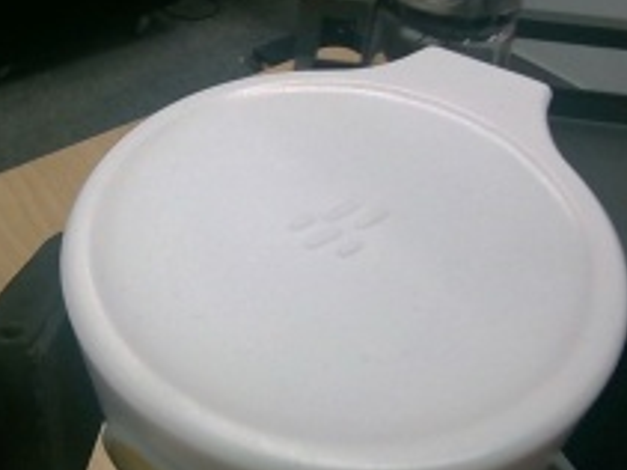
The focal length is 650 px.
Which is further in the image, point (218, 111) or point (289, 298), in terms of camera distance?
point (218, 111)

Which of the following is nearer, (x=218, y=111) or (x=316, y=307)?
(x=316, y=307)

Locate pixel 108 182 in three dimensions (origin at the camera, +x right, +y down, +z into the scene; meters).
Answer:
(-0.026, -0.007, 0.081)

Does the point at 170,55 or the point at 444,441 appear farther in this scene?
the point at 170,55

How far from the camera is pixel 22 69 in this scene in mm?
1765

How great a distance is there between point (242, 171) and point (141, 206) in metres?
0.01

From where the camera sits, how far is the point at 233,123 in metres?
0.09

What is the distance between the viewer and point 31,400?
7.2cm

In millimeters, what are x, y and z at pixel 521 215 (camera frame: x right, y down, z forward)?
(26, -2, 84)

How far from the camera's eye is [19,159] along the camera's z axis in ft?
4.93

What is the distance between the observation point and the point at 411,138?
0.304ft

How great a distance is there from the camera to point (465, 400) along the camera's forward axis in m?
0.07

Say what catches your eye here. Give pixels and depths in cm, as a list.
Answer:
- jar [343, 295]: 7.3 cm

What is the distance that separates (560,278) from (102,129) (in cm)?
165.5

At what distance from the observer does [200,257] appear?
0.07 metres

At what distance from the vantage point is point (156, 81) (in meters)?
1.77

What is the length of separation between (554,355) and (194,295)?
3.9 centimetres

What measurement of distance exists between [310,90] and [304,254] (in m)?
0.04
